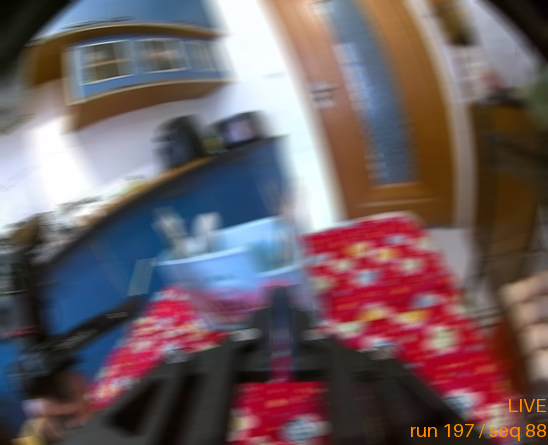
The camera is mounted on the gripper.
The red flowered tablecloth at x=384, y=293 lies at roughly 0.259 m from the camera.
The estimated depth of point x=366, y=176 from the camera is 1.252 m.
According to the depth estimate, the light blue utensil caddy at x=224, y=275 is 0.234 m from the camera.
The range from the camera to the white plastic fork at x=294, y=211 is 0.238 m.
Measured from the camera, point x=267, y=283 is 0.231 m away.
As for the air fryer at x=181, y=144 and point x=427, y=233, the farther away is point x=427, y=233.
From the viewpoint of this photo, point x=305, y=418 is 0.141 m away.
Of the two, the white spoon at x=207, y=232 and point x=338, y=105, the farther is point x=338, y=105.
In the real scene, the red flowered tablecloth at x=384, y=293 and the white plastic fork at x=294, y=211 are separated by 0.168 m, point to point.
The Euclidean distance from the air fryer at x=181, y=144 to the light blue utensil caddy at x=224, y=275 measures 0.961 m.
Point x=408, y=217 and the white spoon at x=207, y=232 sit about 0.402 m from each other.
